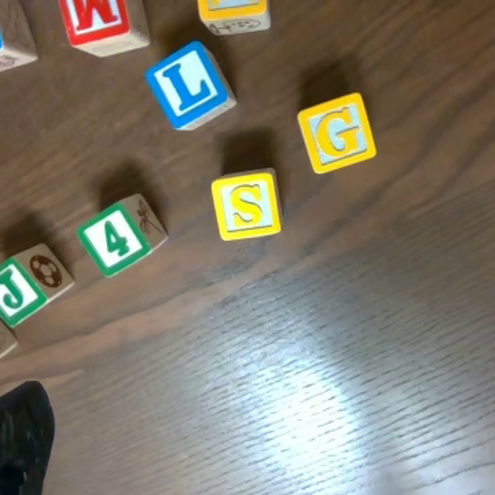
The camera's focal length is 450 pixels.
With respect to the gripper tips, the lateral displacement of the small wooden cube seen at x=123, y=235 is 7 cm to the left.
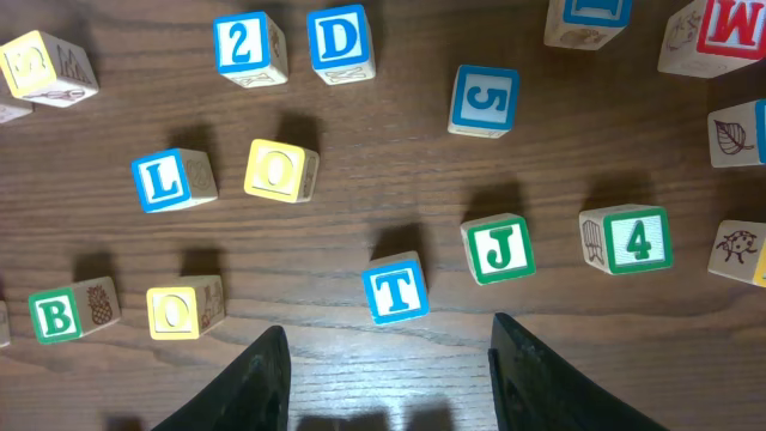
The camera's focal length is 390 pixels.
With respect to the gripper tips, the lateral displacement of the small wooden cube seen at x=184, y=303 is 11 cm to the left.
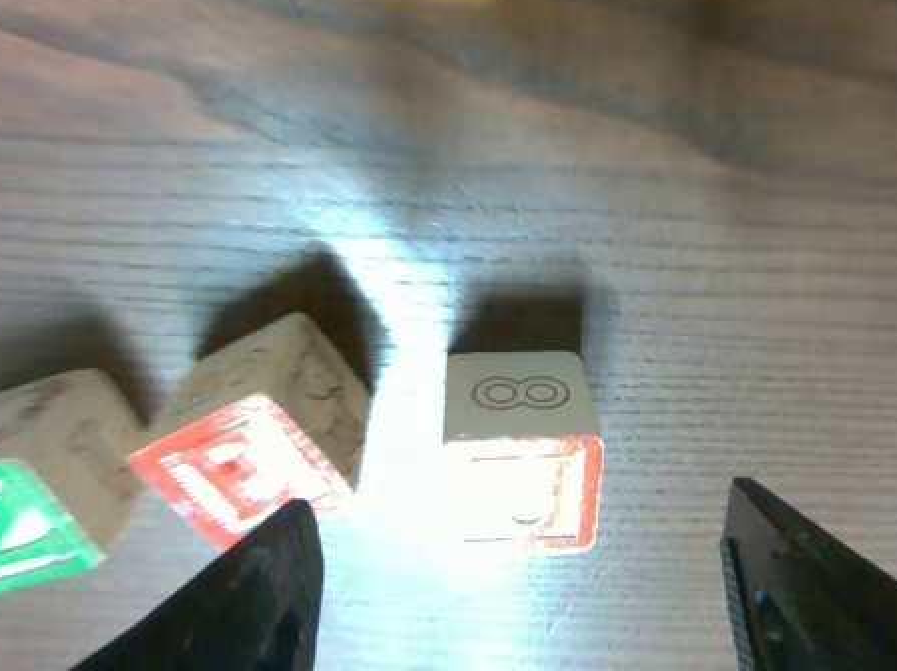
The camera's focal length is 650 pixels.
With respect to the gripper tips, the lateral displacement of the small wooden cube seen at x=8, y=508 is 9 cm to the left.
